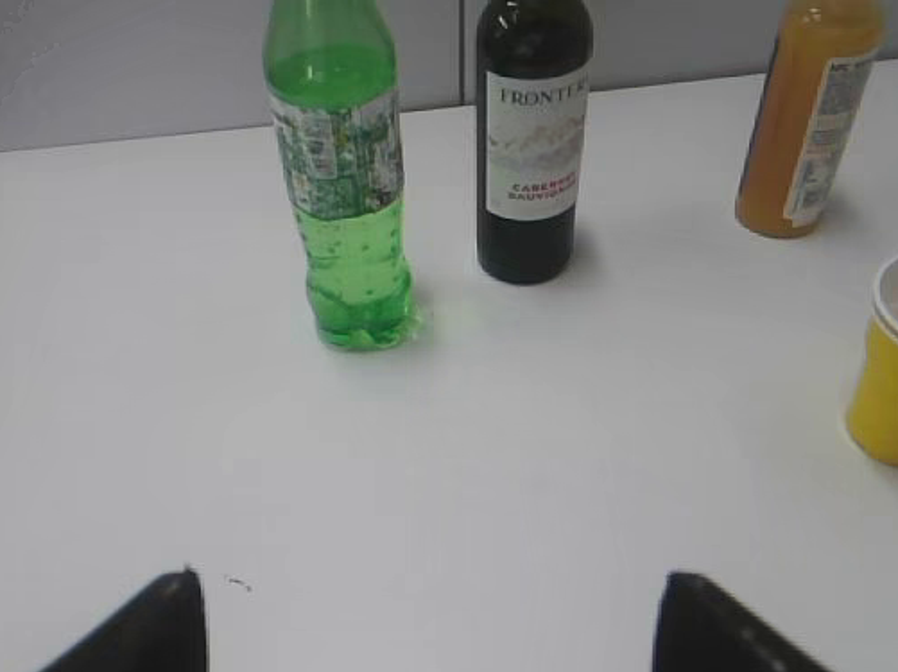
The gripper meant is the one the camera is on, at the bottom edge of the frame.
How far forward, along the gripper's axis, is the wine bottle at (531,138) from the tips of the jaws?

37.9 cm

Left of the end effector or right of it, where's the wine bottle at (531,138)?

Right

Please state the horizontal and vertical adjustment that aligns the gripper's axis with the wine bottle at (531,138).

Right: 5.8 cm, then up: 4.1 cm

